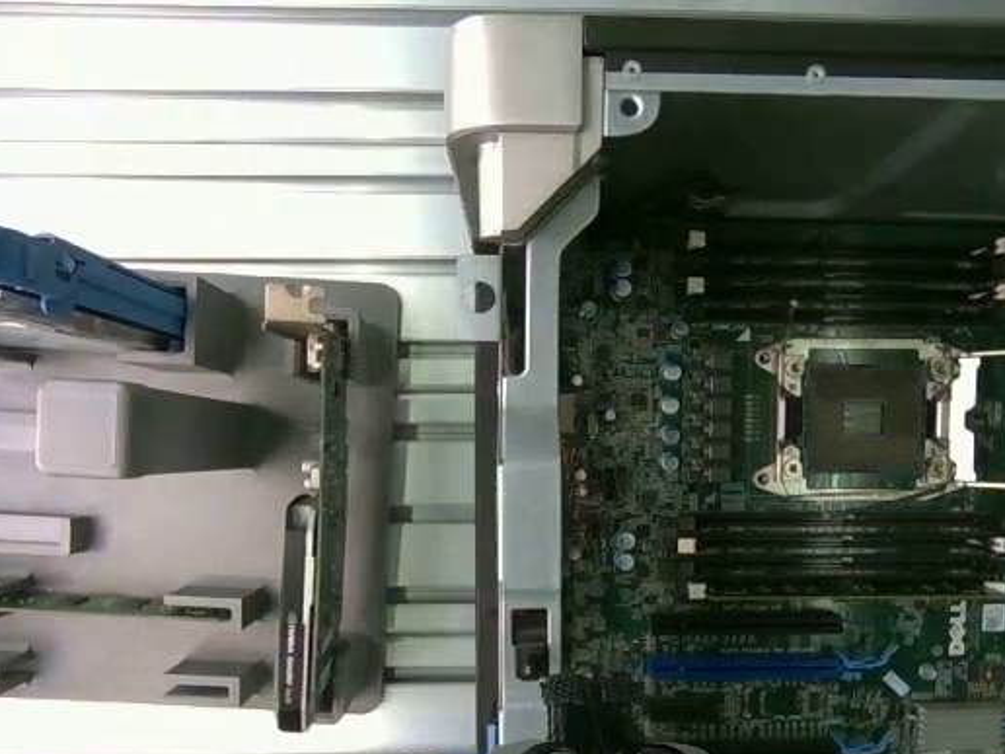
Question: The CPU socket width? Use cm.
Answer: about 8.1 cm

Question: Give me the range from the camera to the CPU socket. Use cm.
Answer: about 35.6 cm

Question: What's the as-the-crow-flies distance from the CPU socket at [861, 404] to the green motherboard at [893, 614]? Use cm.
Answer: about 10.1 cm

